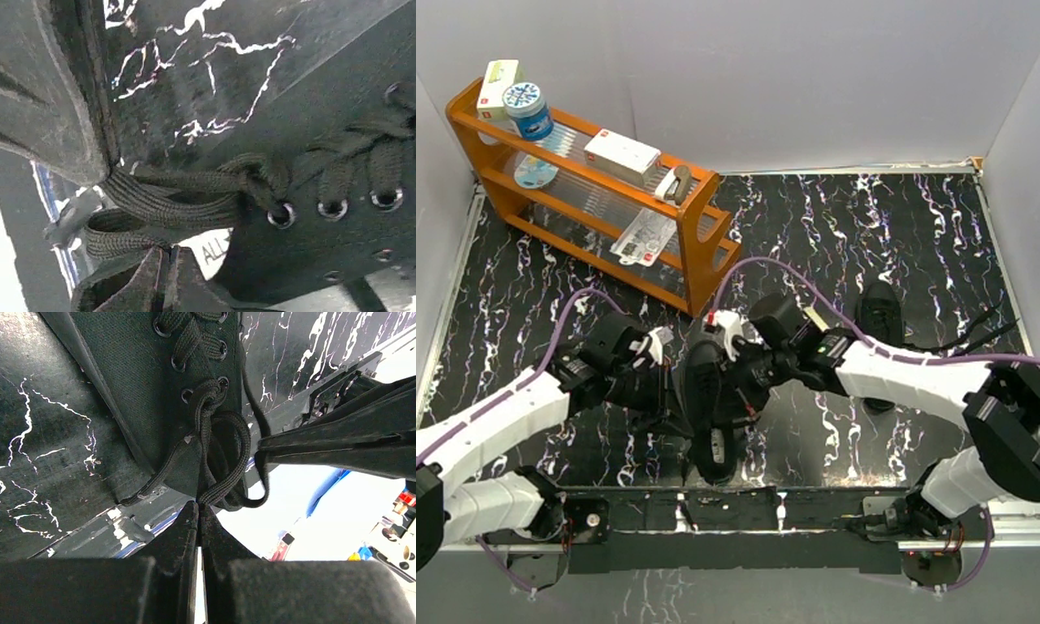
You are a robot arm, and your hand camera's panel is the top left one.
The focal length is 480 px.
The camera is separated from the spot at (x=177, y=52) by 0.254 m.
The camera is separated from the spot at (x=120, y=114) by 0.276 m.
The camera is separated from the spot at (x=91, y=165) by 0.157 m.
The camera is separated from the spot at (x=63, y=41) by 0.118 m.
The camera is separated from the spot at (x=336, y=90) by 0.172 m.
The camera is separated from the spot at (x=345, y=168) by 0.152 m.
